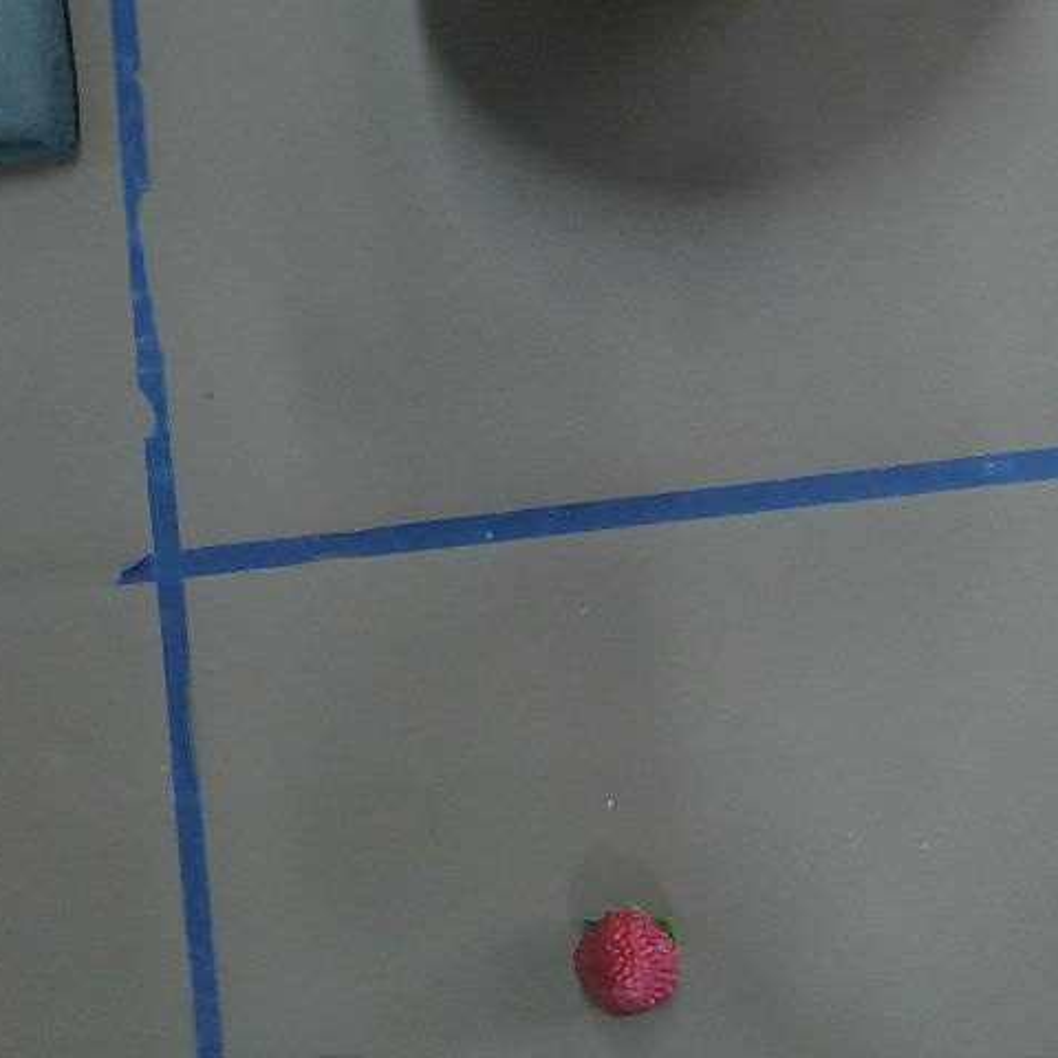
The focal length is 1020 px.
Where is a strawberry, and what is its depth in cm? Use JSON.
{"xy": [624, 957], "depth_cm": 30.7}
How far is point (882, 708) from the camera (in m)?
0.33
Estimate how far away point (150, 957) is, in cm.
34.6
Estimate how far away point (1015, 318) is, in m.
0.33
